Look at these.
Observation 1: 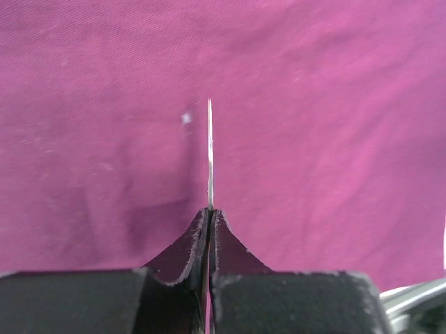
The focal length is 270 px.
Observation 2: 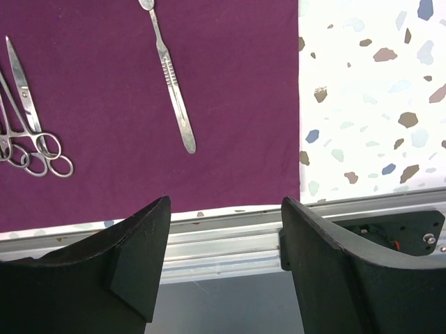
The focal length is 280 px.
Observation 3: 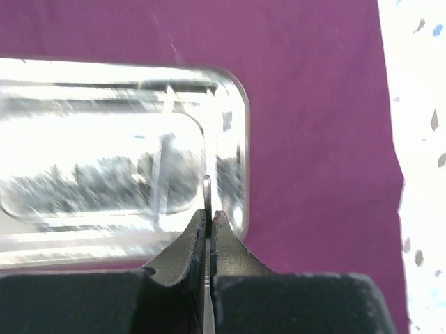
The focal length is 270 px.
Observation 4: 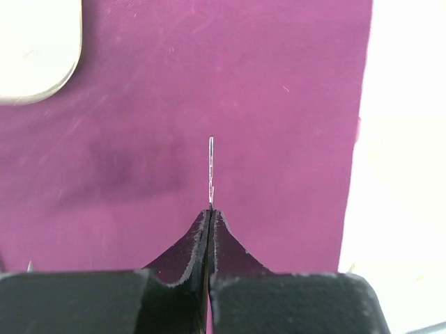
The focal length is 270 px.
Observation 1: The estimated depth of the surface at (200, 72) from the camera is 15.0 cm.
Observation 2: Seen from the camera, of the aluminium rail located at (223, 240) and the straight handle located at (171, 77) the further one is the aluminium rail.
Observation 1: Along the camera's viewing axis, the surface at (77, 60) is 12.7 cm out.
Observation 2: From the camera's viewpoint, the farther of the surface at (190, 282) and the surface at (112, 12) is the surface at (190, 282).
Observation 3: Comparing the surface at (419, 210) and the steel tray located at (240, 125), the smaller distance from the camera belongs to the steel tray located at (240, 125).
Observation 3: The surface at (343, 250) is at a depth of 28.0 cm.
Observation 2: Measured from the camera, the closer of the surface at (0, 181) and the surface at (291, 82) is the surface at (291, 82).
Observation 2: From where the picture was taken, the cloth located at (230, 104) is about 25.8 cm away.
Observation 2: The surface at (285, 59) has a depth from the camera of 23.8 cm.
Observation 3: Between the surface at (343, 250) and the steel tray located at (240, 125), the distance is 16.8 cm.
